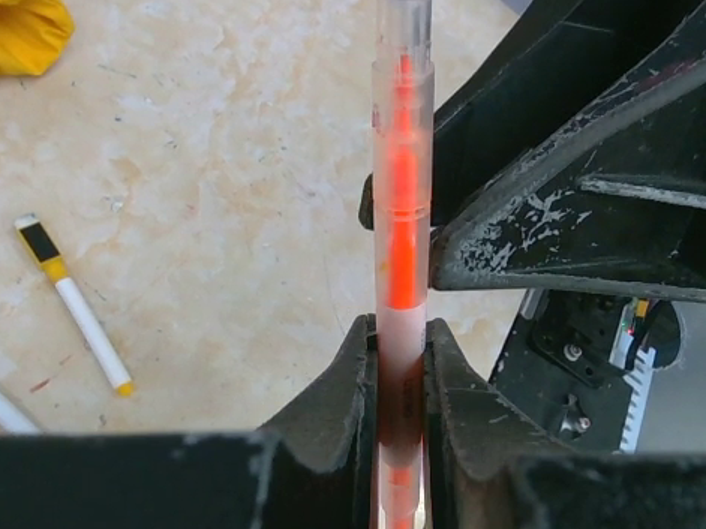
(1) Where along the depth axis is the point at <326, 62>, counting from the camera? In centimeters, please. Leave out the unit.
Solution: 47.9
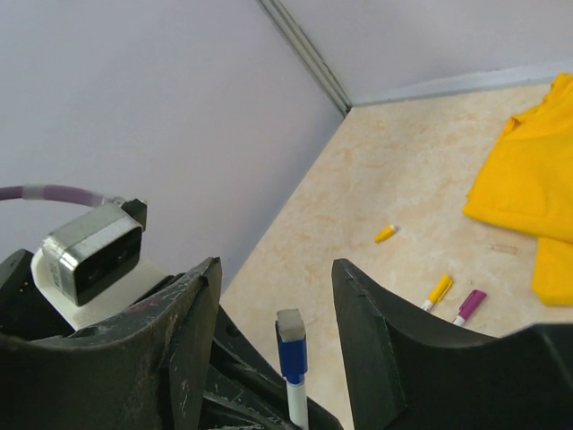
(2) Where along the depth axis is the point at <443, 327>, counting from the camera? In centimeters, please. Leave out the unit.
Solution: 7.7
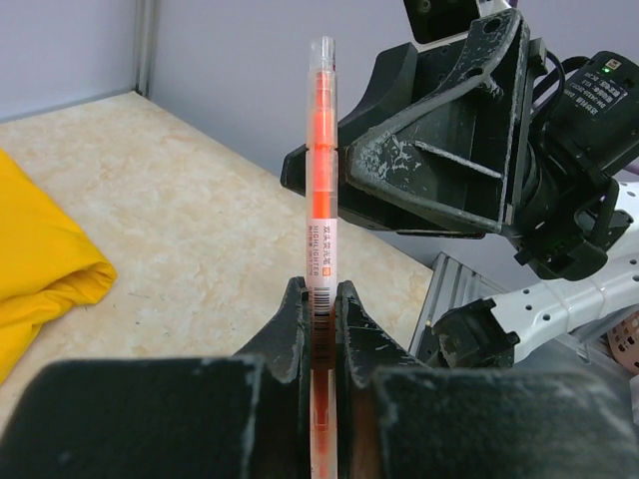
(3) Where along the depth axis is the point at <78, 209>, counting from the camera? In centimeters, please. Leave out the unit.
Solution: 52.7
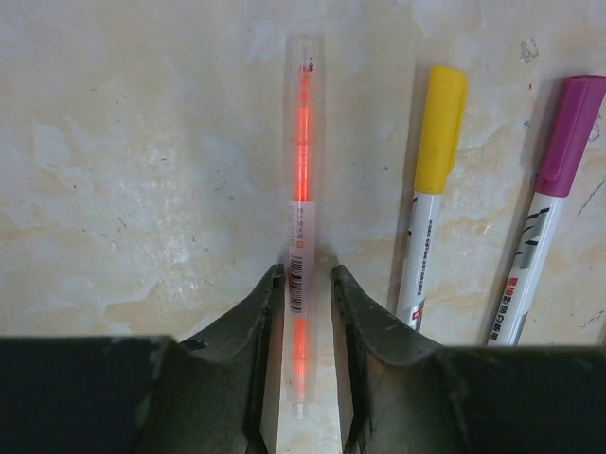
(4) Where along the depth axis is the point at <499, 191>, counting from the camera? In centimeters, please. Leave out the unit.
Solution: 14.0
